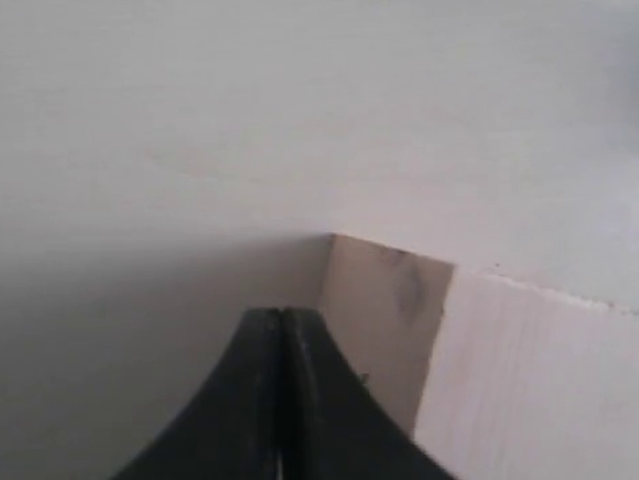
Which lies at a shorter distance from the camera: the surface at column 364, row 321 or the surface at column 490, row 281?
the surface at column 490, row 281
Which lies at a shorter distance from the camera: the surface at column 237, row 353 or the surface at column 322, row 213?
the surface at column 237, row 353
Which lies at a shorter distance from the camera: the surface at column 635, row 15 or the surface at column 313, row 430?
the surface at column 313, row 430
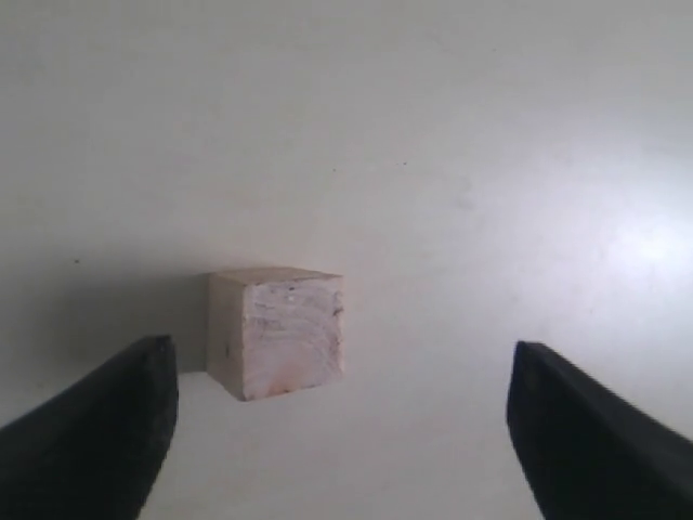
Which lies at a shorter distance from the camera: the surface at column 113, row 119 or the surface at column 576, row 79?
the surface at column 113, row 119
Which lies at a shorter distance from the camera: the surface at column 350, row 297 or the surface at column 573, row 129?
the surface at column 350, row 297
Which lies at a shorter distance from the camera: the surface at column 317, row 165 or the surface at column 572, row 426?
the surface at column 572, row 426
